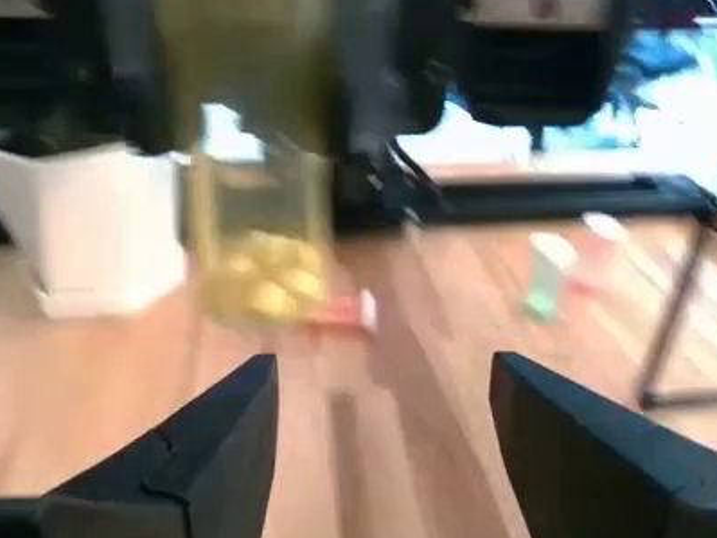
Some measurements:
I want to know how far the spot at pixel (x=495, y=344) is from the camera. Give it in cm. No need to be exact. 44
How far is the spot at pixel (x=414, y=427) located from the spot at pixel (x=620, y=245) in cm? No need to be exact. 32
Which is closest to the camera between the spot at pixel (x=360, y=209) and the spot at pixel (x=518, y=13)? spot at pixel (x=518, y=13)
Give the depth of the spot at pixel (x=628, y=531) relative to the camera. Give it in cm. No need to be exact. 7
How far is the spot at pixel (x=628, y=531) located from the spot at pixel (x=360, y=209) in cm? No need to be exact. 52
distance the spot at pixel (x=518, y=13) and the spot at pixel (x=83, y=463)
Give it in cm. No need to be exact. 33
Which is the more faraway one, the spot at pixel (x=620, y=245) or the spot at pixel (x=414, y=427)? spot at pixel (x=620, y=245)
